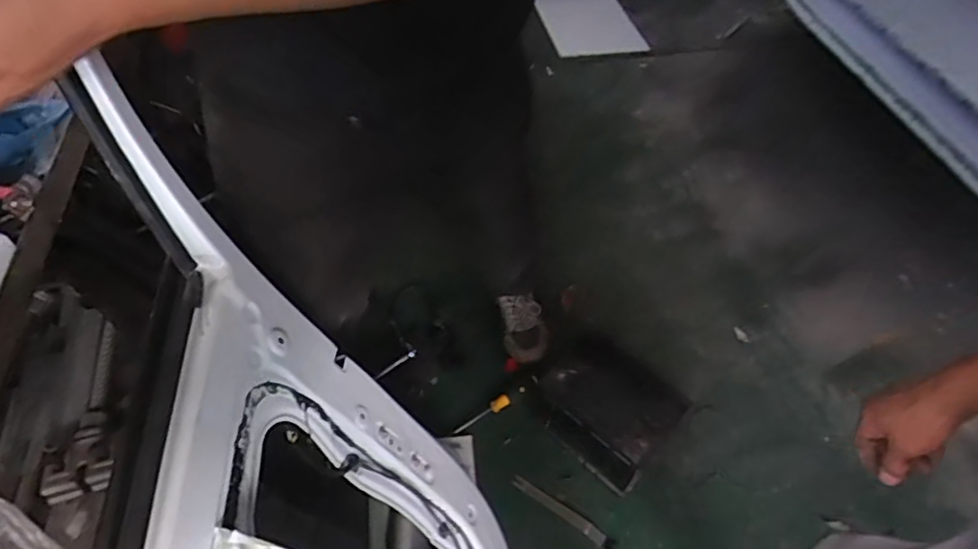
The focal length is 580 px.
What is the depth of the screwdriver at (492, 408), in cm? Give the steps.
Edges: (453, 435), (509, 395)
True size across the view ≈ 14.2 cm
Size in the image = √((509 - 453)² + (435 - 395)²) = 69 px
Distance = focal length × true size / size in the image = 580 × 14.2 / 69 = 119.4 cm
